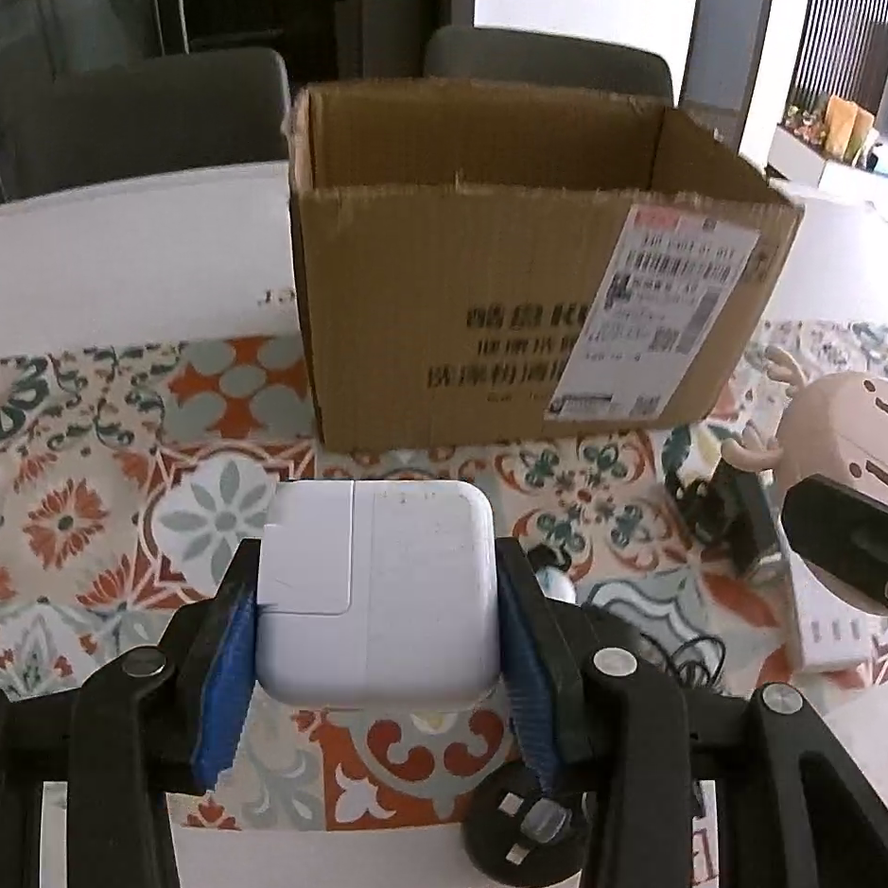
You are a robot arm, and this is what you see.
<question>Would the gripper need to open wider for the white power adapter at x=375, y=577 than for the cardboard box at x=460, y=218?
A) yes B) no</question>
<answer>B)</answer>
<question>Would making a life-size cutout of the white power adapter as large as the cardboard box at x=460, y=218 really is require scaling it up?
A) yes B) no</question>
<answer>A)</answer>
